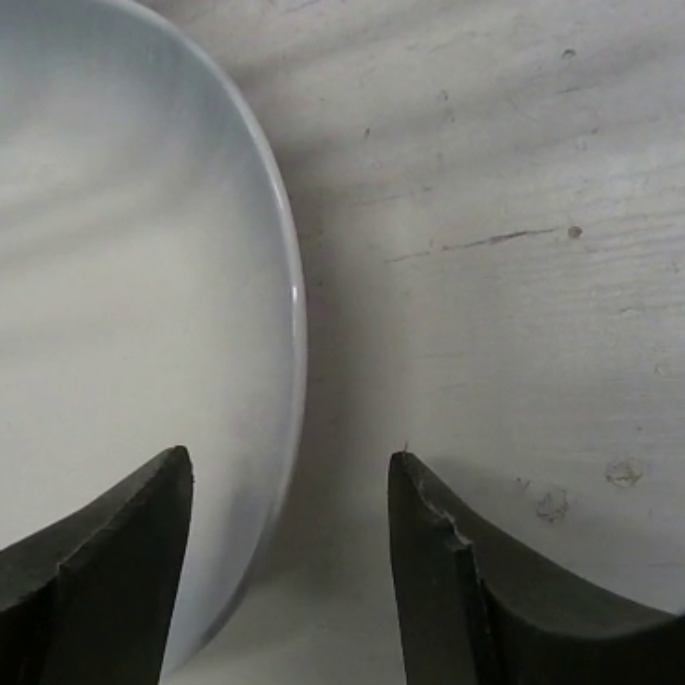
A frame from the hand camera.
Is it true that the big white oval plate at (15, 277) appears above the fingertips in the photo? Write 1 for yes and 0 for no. 1
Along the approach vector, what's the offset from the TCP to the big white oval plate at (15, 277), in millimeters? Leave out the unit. 81
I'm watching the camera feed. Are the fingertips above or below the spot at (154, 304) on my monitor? below
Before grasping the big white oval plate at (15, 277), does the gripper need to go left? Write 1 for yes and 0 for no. 1
